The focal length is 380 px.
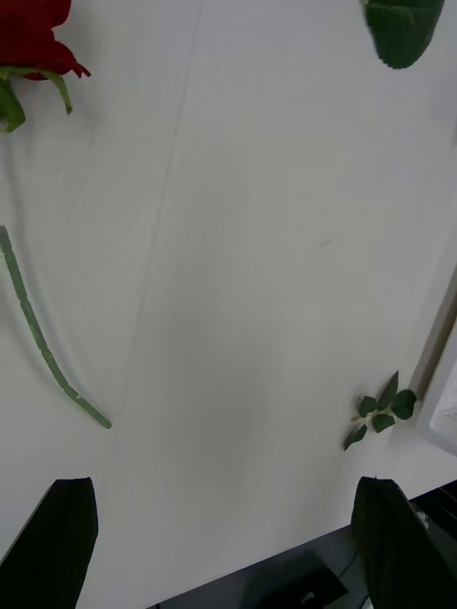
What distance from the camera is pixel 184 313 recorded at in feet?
0.978

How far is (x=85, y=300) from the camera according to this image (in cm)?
25.3

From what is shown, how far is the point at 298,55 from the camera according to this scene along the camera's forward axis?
0.904 feet

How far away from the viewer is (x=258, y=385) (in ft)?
1.218

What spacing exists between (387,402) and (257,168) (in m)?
0.382

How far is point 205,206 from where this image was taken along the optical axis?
278 millimetres

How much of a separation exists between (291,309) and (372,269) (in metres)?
0.114

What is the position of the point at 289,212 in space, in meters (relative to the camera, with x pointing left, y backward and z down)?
(-0.054, -0.321, -0.079)

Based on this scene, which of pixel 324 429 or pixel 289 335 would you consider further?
pixel 324 429

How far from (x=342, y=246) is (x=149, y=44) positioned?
0.785ft

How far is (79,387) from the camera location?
273mm

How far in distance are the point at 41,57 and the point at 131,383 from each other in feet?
0.712

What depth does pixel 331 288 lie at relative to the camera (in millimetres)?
381

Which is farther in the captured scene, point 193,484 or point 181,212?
point 193,484

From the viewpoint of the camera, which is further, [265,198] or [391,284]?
[391,284]

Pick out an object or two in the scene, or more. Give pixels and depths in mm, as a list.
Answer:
- bloom (32, 39): 154 mm

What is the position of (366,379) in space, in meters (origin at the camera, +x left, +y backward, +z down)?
(-0.177, -0.471, 0.094)

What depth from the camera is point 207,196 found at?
27.6cm
